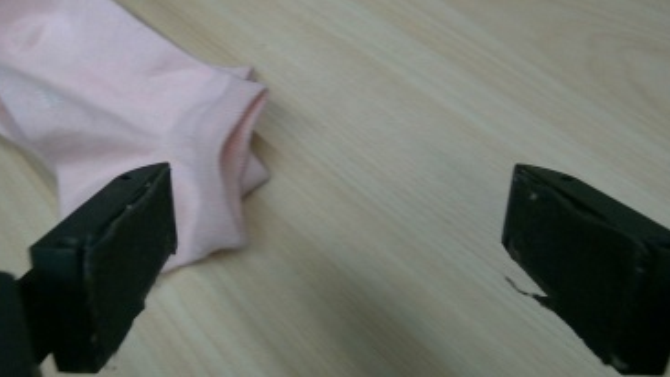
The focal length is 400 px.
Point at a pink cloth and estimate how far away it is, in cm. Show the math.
Pixel: (83, 86)
Edge pixels: (54, 172), (138, 20)
Size in pixels = sqrt((138 - 54)**2 + (172 - 20)**2) = 174 px
Real size ~ 7.9 cm
Distance = focal length * real size / size in pixels = 400 * 7.9 / 174 = 18.2 cm
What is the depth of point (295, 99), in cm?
17.7
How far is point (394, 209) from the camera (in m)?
0.15
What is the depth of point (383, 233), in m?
0.15
